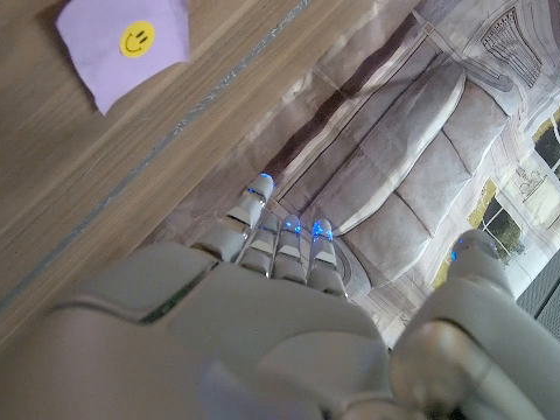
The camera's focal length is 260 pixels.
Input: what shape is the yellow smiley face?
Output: it's round.
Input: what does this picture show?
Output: a robotic hand with blue lit fingertips over a printed picture of a sofa, next to a wooden surface with a purple note on it.
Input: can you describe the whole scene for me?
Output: a grey robot hand with blue glowing fingertips reaches over a sheet or cloth printed with a sketchy picture of a couch. beside it is a wood-grain surface with a silvery strip running along it. a purple piece of paper with a yellow smiley face sits in the top left.
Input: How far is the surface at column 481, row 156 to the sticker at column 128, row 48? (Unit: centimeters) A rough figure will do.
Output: 72 cm
